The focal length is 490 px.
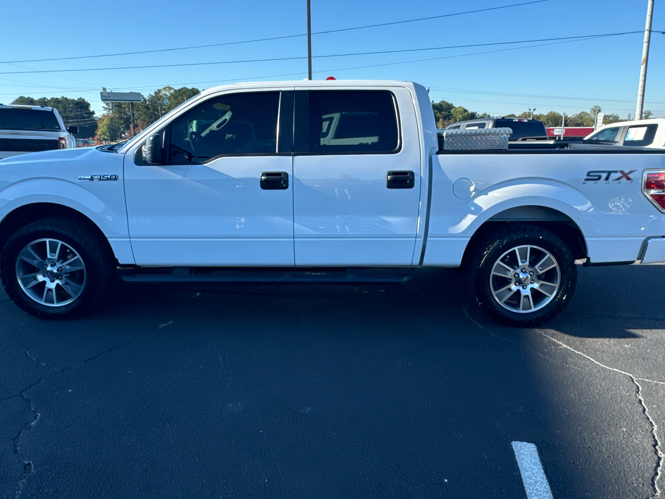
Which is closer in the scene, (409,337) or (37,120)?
(409,337)

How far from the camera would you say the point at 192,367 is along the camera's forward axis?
11.8 ft

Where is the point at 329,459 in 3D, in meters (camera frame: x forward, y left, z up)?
(2.62, 0.01, -1.09)

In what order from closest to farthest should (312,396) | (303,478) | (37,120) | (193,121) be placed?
(303,478) < (312,396) < (193,121) < (37,120)

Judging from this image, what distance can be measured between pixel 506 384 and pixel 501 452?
0.75m

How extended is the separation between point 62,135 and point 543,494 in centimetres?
1279

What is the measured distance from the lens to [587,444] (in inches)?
107

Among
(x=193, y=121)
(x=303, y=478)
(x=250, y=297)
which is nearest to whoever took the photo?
(x=303, y=478)

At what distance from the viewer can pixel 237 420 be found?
2956 mm

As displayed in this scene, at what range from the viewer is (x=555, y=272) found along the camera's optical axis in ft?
13.6

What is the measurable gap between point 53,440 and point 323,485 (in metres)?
1.53

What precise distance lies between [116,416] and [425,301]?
9.74ft

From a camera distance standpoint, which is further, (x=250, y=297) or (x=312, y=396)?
(x=250, y=297)

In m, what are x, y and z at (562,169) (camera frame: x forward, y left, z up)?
(3.91, -1.85, 0.64)

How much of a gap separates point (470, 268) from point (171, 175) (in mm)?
2626

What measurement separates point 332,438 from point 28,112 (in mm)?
12908

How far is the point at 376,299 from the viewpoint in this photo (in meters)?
5.00

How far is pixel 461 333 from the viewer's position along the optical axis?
4144 mm

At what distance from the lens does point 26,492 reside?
2382 mm

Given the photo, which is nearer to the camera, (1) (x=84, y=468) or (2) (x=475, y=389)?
(1) (x=84, y=468)

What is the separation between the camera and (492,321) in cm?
439

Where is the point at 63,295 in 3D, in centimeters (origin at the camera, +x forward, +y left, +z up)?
(448, 241, -41)

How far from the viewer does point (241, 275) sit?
428 cm
